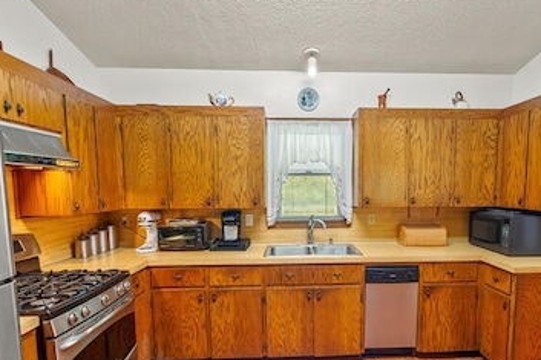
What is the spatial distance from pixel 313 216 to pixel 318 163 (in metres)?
0.55

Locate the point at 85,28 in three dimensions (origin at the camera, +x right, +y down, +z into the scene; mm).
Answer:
(-1422, -1164, 3119)

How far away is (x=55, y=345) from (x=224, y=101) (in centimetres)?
233

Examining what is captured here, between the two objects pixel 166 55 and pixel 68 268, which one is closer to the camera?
pixel 68 268

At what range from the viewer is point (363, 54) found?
3.28m

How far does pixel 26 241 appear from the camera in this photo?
2.58 m

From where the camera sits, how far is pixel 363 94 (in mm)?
3568

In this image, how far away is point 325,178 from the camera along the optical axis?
3.67 m

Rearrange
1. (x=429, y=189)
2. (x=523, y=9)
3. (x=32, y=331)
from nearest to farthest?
(x=32, y=331)
(x=523, y=9)
(x=429, y=189)

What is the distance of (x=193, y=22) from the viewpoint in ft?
9.87

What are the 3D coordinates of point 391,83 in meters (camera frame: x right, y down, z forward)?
(1.25, -0.95, 3.55)

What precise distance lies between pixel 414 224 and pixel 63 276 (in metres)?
2.99

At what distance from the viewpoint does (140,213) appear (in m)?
3.50

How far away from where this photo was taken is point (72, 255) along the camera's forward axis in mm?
3122

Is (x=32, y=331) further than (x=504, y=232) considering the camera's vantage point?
No

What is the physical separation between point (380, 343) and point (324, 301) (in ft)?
2.12

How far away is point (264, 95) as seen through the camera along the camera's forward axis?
11.9 ft

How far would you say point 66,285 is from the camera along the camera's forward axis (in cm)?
218

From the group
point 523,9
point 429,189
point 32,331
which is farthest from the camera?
point 429,189

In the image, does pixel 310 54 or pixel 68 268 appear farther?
pixel 310 54

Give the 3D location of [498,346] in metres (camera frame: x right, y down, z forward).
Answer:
(1.83, 1.33, 2.49)

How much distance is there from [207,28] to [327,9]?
38.3 inches

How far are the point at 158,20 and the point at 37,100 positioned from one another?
44.4 inches
